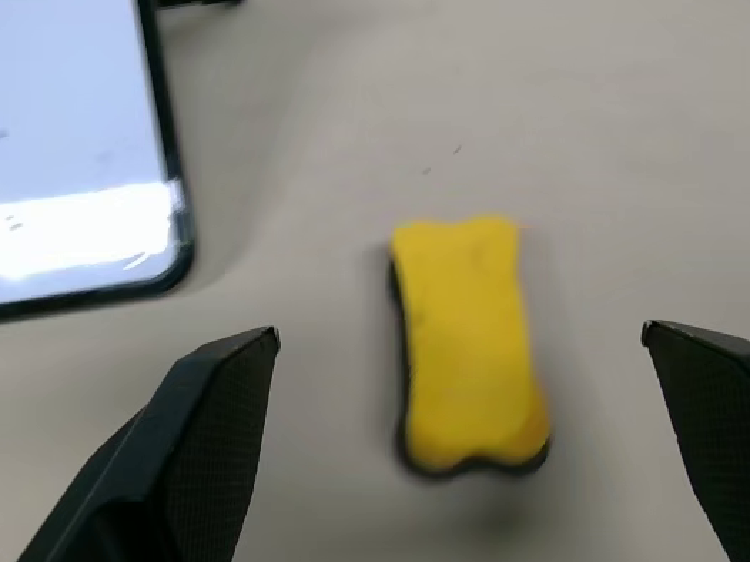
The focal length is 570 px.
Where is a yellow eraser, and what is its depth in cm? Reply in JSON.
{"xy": [468, 344], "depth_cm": 14.7}
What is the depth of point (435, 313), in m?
0.151
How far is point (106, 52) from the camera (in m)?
0.163
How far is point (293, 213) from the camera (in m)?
0.176
